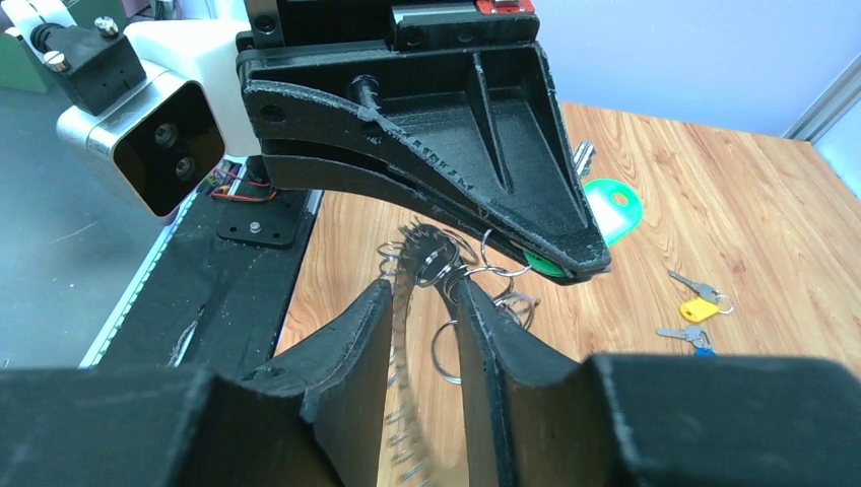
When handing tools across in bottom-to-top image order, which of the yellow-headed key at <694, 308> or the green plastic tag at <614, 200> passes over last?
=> the green plastic tag
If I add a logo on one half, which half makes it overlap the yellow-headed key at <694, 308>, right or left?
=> right
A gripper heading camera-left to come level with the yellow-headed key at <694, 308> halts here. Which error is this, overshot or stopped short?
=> overshot
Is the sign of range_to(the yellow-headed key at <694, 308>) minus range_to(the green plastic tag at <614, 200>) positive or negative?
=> positive
